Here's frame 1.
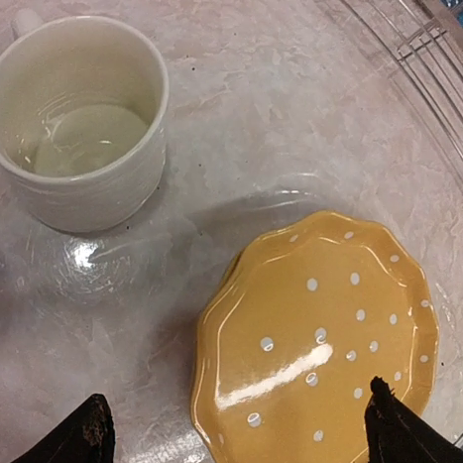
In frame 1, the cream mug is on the left.
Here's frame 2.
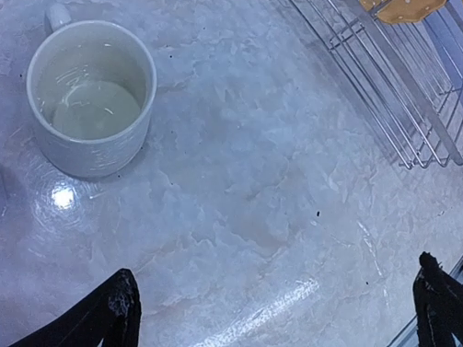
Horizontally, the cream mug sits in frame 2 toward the left.
